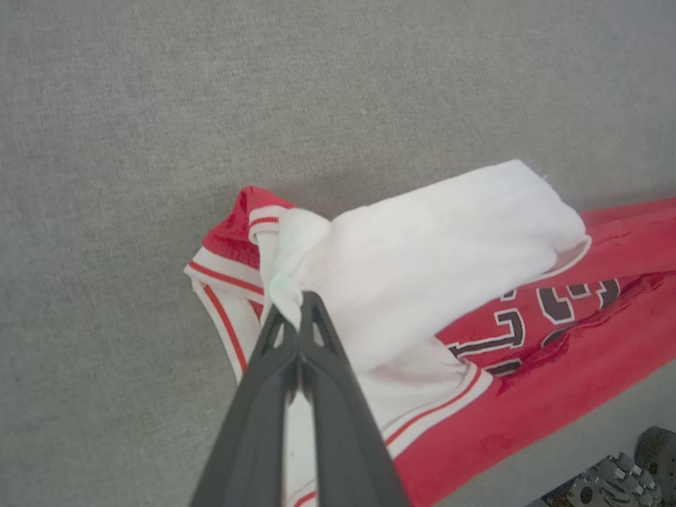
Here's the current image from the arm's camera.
Prompt: the depth at pixel (608,61)? Answer in centimetres. No need to be exact. Don't use digits.
Response: Thirty-two centimetres.

Prompt: the depth at pixel (308,81)? Answer in centimetres. No need to be exact. Don't use digits.
Response: Twenty-two centimetres.

Prompt: the depth at pixel (31,343)? Answer in centimetres. No need to be exact. Don't use digits.
Response: Sixteen centimetres.

Prompt: the depth at pixel (39,364)? Answer in centimetres. No need to be exact. Don't use digits.
Response: Sixteen centimetres.

Prompt: the depth at pixel (99,229)? Answer in centimetres. No need to be exact. Don't use digits.
Response: Seventeen centimetres.

Prompt: the depth at pixel (41,267)? Answer in centimetres. No need to be exact. Don't use digits.
Response: Sixteen centimetres.

Prompt: What's the spatial distance between pixel (308,81) and pixel (41,267)? Answer in centimetres. No need to be exact. Don't use digits.
Response: Nineteen centimetres.

